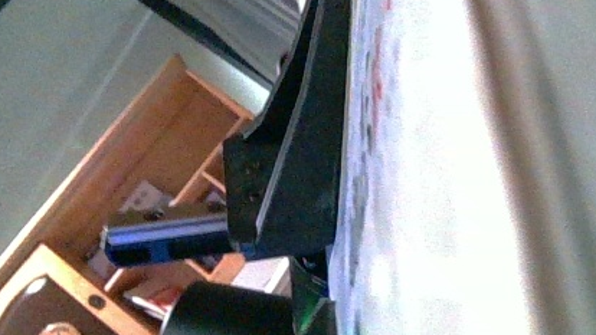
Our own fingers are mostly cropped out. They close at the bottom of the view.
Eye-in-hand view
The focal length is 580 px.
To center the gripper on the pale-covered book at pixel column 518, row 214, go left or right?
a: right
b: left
a
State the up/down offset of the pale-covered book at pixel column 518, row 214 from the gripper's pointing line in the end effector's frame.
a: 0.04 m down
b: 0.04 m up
b
